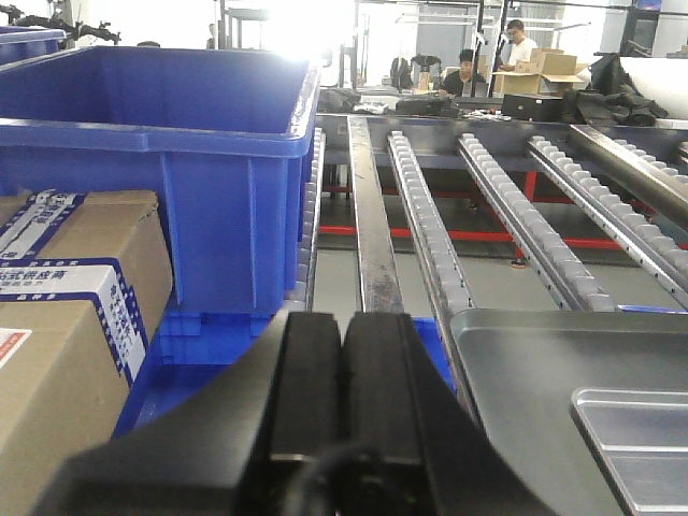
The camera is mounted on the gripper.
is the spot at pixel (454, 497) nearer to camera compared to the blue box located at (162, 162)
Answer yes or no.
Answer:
Yes.
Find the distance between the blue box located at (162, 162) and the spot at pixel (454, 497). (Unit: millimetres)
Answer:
Around 372 millimetres, point to point.
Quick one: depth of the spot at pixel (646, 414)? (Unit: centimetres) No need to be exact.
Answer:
About 39 centimetres.
